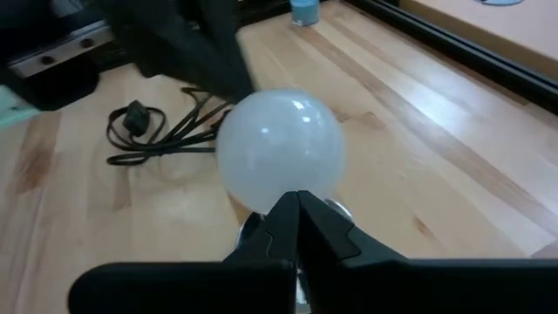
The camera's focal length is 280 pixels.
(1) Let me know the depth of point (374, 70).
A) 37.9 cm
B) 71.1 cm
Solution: A
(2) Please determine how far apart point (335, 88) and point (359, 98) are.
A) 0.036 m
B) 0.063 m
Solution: A
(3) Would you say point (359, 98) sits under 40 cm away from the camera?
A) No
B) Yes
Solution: B
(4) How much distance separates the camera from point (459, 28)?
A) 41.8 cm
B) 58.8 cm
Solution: A
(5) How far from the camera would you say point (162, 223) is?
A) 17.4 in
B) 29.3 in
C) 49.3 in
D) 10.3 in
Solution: D
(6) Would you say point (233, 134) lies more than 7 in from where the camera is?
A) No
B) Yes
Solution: A
